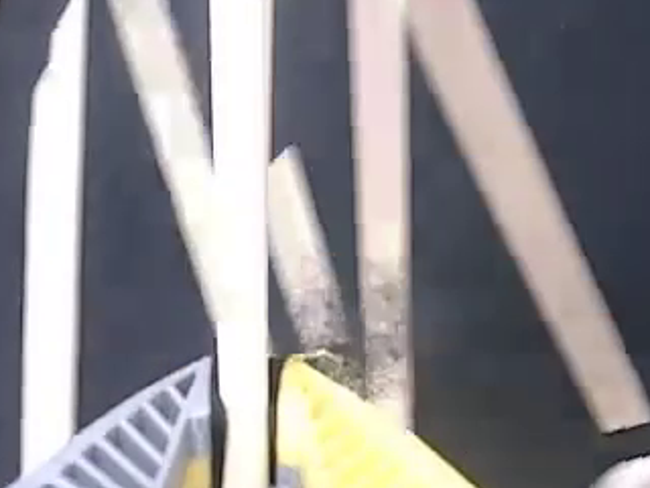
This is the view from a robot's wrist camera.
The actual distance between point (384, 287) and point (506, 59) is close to 8.2 centimetres.
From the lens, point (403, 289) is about 29.6 centimetres away.
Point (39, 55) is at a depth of 28.9 centimetres.
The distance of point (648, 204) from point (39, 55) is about 19.9 centimetres.
